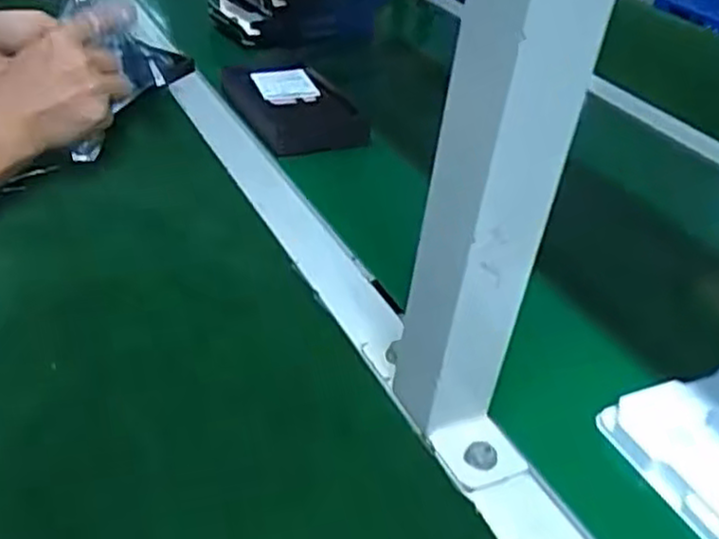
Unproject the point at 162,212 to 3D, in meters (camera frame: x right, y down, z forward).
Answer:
(-0.154, -0.043, 0.562)

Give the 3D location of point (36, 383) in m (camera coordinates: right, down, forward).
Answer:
(-0.184, 0.065, 0.404)

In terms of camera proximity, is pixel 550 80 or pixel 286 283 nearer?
pixel 550 80

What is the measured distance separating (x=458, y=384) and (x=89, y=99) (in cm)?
33.6

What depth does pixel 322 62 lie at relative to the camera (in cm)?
93.6

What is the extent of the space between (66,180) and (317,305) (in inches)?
9.87

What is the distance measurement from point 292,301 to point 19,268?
0.613 feet

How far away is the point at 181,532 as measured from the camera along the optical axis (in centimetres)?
33.4

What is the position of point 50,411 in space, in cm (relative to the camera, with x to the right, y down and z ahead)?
(-17.0, 7.8, 38.9)

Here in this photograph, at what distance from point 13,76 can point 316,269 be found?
0.851 feet

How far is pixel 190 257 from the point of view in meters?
0.521

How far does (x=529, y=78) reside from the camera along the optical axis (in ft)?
0.985

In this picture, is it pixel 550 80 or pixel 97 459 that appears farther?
pixel 97 459

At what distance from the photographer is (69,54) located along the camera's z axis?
0.530 meters

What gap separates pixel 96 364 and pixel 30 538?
119 mm

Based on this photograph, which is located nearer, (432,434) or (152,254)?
(432,434)

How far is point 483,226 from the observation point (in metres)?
0.331

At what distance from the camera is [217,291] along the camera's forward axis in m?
0.494

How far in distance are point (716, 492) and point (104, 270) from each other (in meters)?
0.389

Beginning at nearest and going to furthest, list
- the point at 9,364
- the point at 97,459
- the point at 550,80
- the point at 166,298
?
the point at 550,80 < the point at 97,459 < the point at 9,364 < the point at 166,298

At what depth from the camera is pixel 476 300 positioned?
0.355 meters

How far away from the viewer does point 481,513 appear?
366 millimetres

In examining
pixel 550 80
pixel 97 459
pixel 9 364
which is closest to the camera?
pixel 550 80
